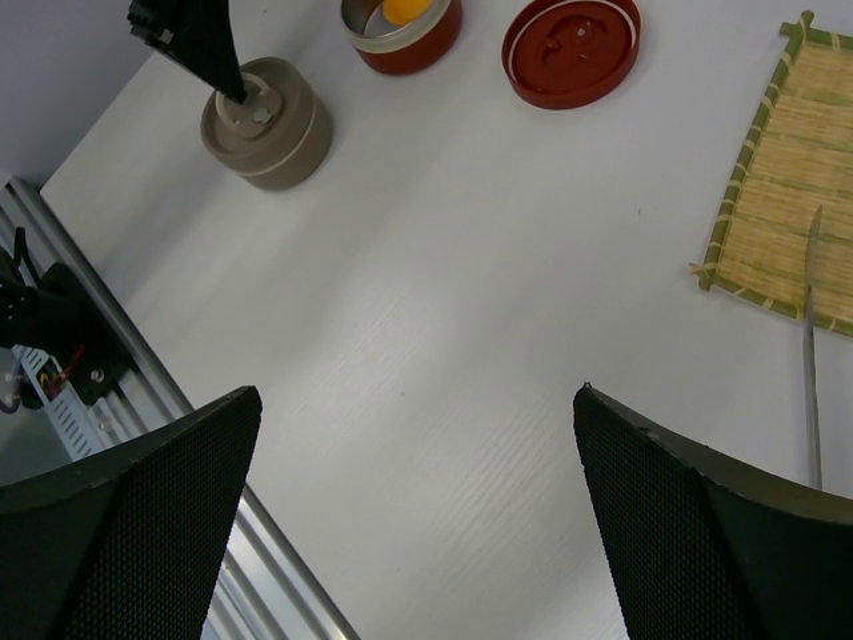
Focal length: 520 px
how far left or right do the fingers have to go to be in line with the red lid located at (x=569, y=50)
Use centimeters.
=> right: 13.2
The red lid located at (x=569, y=50): still ahead of the fingertips after they advance 20 cm in the direction they face?
=> yes
